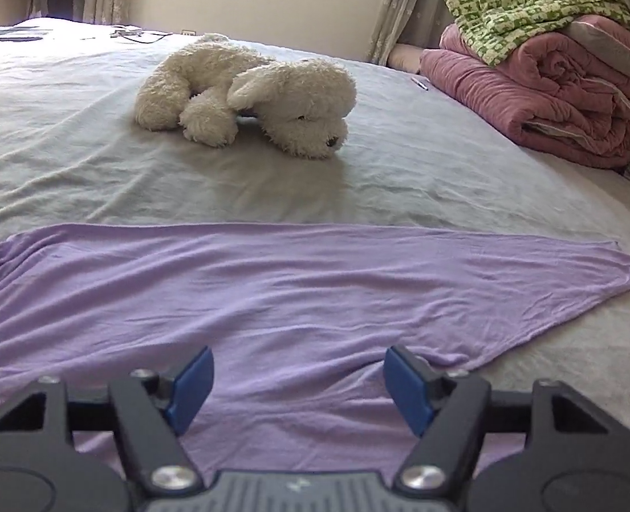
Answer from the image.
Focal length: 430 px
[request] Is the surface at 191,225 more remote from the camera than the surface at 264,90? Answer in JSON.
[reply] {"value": false}
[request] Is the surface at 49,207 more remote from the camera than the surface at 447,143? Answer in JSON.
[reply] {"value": false}
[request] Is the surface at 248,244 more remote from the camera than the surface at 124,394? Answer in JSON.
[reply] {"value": true}
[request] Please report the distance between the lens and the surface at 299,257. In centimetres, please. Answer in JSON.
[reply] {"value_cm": 31.5}
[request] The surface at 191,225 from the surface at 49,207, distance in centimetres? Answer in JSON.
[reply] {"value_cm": 12.2}
